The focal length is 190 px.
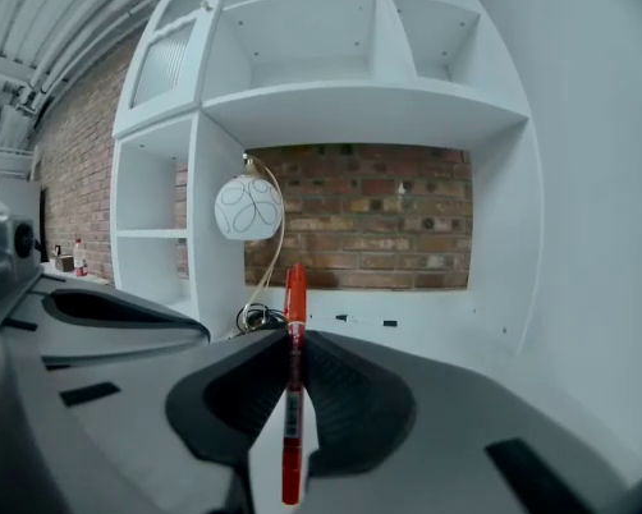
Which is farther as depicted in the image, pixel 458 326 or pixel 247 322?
pixel 458 326

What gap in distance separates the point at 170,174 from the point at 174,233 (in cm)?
34.6

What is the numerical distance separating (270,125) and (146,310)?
0.45m

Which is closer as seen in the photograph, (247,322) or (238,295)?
(247,322)

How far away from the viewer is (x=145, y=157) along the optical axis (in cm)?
37.2

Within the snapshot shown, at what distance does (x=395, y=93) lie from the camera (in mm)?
264

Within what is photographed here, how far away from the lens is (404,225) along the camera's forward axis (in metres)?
0.58

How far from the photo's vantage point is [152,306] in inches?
3.83

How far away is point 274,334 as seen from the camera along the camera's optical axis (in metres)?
0.11

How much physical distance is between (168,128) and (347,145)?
496 mm

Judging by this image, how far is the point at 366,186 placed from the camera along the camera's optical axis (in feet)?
1.86

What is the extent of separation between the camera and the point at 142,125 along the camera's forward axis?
271 mm

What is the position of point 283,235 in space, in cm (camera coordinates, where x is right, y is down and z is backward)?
(-12.0, -6.7, -60.2)

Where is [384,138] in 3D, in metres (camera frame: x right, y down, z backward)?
(0.177, -0.313, -0.457)

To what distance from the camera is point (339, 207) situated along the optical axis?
0.58m

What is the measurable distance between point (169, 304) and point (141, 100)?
23.34 inches

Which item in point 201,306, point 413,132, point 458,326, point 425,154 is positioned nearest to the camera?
point 201,306

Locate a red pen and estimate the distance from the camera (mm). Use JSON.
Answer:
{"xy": [296, 302], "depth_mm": 134}
